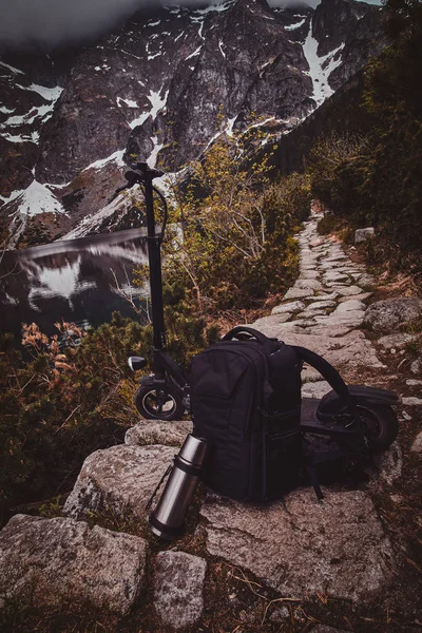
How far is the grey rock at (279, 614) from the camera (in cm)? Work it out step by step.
Endpoints: (269, 616), (290, 616)
Actual size ≈ 9.9 cm
Apparent size = 290 − 269 = 21 px
Focal length ≈ 320 px
Distance = focal length × actual size / apparent size = 320 × 9.9 / 21 = 150.9 cm
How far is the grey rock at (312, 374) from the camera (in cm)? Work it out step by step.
Endpoints: (301, 377), (322, 377)
Actual size ≈ 25.8 cm
Apparent size = 322 − 301 = 21 px
Distance = focal length × actual size / apparent size = 320 × 25.8 / 21 = 393.1 cm
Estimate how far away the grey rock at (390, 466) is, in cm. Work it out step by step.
Endpoints: (391, 445), (391, 486)
Actual size ≈ 29.9 cm
Apparent size = 486 − 445 = 41 px
Distance = focal length × actual size / apparent size = 320 × 29.9 / 41 = 233.4 cm
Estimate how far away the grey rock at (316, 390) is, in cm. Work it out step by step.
Endpoints: (301, 389), (331, 389)
Actual size ≈ 33.8 cm
Apparent size = 331 − 301 = 30 px
Distance = focal length × actual size / apparent size = 320 × 33.8 / 30 = 360.5 cm
